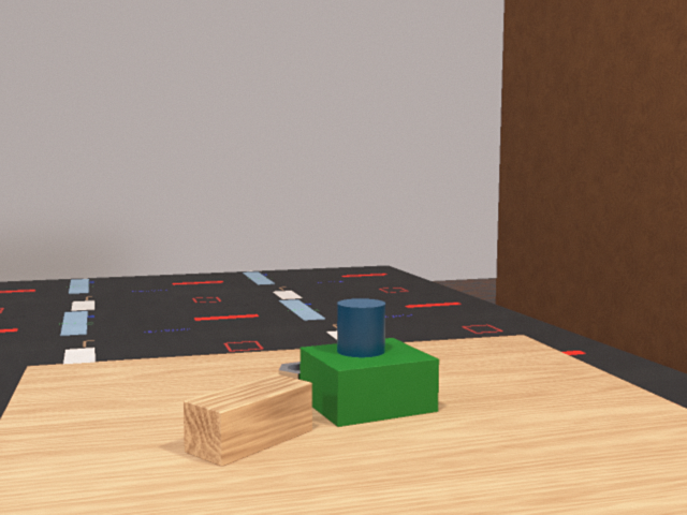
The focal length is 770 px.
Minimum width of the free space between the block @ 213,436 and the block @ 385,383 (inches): 0.7 in
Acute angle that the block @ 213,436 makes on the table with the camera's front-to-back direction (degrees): 40 degrees
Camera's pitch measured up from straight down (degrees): 83 degrees
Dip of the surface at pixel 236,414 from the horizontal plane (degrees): 89 degrees
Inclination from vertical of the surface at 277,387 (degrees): 88 degrees
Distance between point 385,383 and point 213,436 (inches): 5.2 in
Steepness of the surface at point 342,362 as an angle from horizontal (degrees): 0 degrees
